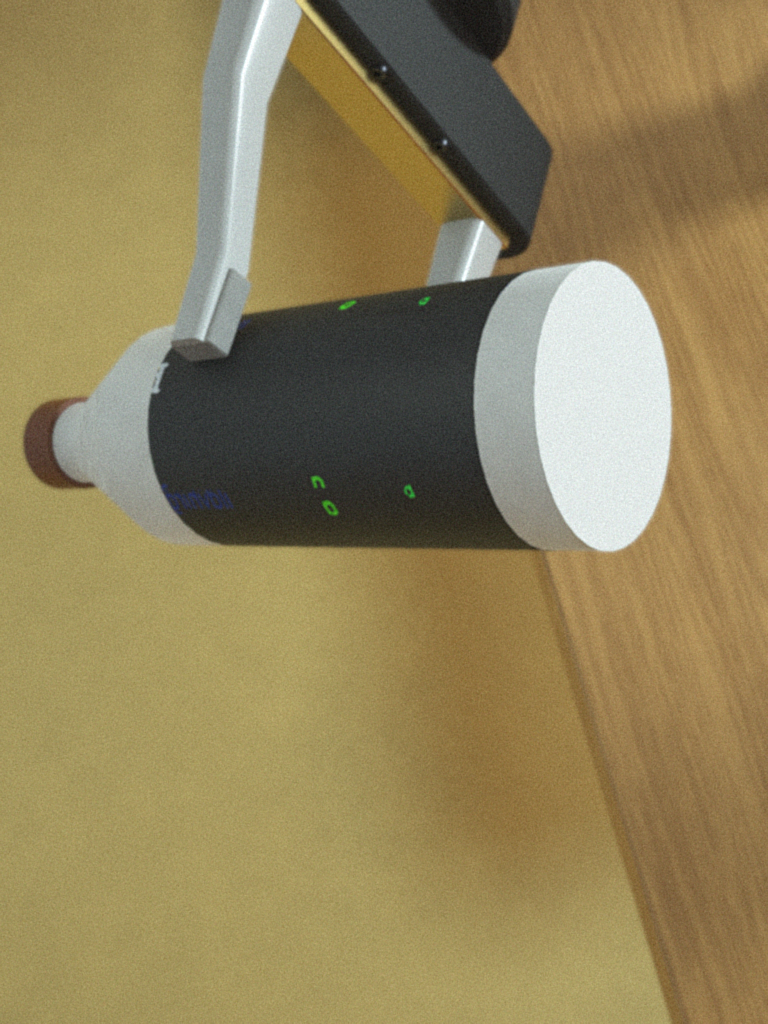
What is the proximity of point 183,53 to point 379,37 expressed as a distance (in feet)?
4.970

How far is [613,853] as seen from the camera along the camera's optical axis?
1.414 meters

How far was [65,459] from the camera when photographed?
1.244ft

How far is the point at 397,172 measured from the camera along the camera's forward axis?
38.8cm

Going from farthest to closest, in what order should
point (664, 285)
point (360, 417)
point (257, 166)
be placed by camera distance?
point (664, 285) > point (257, 166) > point (360, 417)

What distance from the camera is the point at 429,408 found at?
26.5cm

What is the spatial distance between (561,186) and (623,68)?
85mm

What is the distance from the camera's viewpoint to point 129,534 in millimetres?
1527

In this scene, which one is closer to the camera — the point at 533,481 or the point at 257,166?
the point at 533,481

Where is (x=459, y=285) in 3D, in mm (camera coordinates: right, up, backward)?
(18, 53, -282)

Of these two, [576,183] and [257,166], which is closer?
[257,166]

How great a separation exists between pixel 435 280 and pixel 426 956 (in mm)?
1144

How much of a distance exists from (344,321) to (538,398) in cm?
6.4

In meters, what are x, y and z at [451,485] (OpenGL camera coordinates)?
(0.015, 0.006, -0.268)

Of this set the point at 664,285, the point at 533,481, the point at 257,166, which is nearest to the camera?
the point at 533,481

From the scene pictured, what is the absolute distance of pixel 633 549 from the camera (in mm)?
595

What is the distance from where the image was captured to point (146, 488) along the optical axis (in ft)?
1.083

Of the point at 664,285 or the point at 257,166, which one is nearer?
the point at 257,166

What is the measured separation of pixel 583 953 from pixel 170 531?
3.903 ft

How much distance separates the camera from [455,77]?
1.244ft

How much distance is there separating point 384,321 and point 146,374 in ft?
0.261

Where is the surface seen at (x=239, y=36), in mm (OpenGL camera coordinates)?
(-38, 125, -317)

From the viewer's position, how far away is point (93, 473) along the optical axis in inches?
13.99
